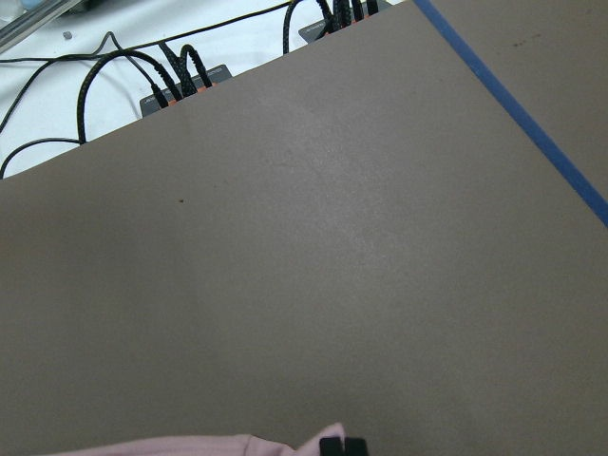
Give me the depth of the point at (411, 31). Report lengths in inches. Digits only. 12.5
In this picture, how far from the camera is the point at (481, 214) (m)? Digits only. 0.252
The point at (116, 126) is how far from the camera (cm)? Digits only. 44.2
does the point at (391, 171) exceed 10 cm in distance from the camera yep
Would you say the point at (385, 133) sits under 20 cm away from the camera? nope
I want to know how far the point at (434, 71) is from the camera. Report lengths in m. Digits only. 0.299
